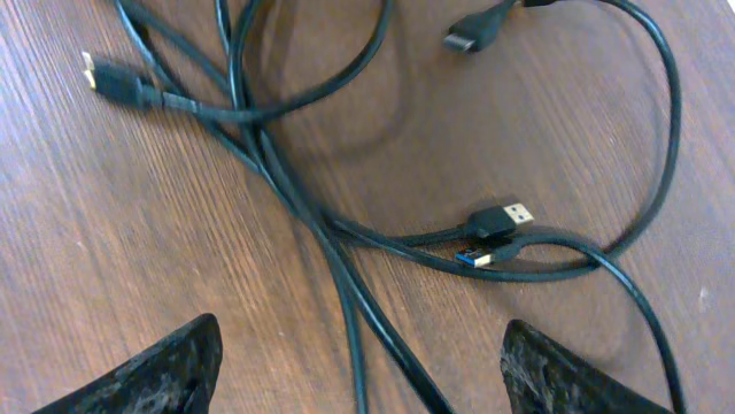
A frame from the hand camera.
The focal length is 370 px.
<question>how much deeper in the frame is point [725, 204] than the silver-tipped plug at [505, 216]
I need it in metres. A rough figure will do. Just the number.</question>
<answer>0.07</answer>
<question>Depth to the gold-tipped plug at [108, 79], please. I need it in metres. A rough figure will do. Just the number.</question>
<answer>0.15</answer>
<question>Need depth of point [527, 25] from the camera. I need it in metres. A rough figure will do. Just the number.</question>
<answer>0.24</answer>
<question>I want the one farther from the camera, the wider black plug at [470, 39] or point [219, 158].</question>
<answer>wider black plug at [470, 39]</answer>
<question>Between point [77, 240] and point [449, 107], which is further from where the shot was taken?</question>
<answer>point [449, 107]</answer>
